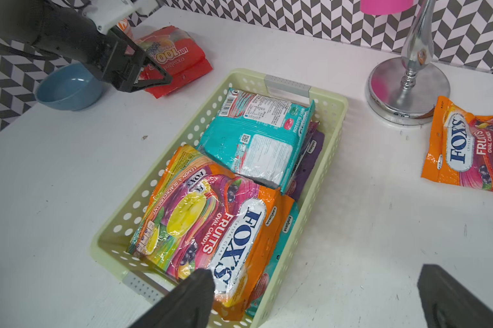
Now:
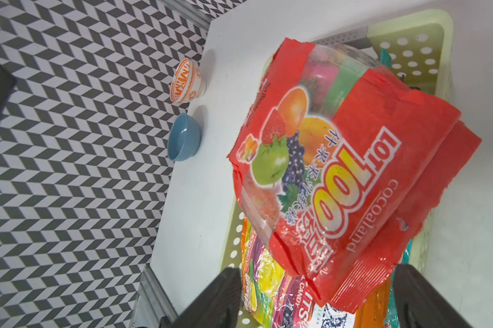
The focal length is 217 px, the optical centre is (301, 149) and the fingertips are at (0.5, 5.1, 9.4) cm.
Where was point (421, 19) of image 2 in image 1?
[337, 97]
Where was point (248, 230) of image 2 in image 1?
[167, 183]
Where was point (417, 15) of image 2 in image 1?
[335, 94]
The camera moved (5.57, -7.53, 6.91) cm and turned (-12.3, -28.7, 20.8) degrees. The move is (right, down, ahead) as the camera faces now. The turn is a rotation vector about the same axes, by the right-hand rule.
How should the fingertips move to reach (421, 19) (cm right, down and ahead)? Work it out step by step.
In image 1: (337, 97)
Lens distortion: small
With the camera's turn undone = (337, 97) rotated by (12.3, 28.7, -20.8) degrees = (438, -12)
Disparity in y = -12 - 19 = -31 px
Pixels from centre = -12 - 149 = -161 px
Depth = (focal length * move down - pixels from centre * move ahead) / disparity = (217 * (-7.53) - (-161) * 6.91) / (-31) = (-1634.01 - (-1112.51)) / (-31) = -521.5 / (-31) = 16.8 cm
Right of the camera: about 9.3 cm
Down from the camera: about -9.5 cm
Offset = (right, down, depth) - fingertips = (9.3, -9.5, 16.8) - (0.5, 5.1, 9.4) = (8.8, -14.6, 7.4) cm
Would closing now pinch that exact spot? no
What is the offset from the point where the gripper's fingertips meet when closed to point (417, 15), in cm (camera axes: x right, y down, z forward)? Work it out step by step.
In image 1: (335, 94)
Lens distortion: small, but non-square pixels can throw off triangulation
Depth: about 16.6 cm
Right of the camera: about 8.8 cm
Down from the camera: about -9.7 cm
Offset = (right, down, depth) - fingertips = (8.8, -9.7, 16.6) - (0.5, 5.1, 9.4) = (8.3, -14.8, 7.2) cm
Would closing now pinch that exact spot? no
